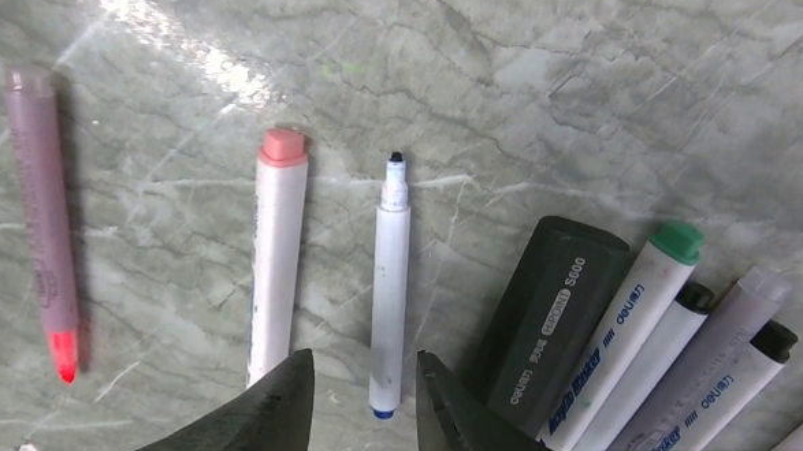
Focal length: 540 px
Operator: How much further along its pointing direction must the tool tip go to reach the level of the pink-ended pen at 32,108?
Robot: ~4.5 cm
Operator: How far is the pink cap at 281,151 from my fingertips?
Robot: ~6.0 cm
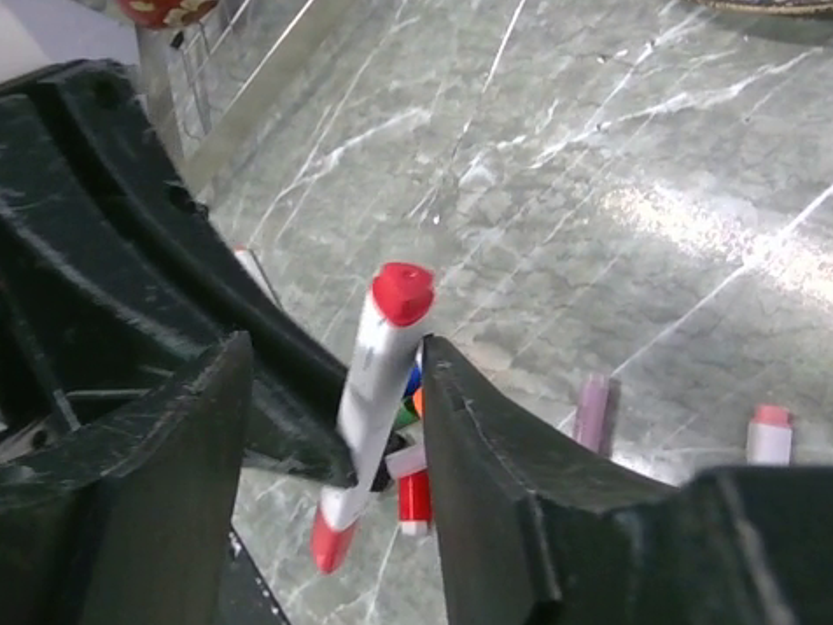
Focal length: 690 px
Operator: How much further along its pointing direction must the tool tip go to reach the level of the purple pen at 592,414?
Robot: ~5.6 cm
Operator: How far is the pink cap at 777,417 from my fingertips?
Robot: ~17.8 cm
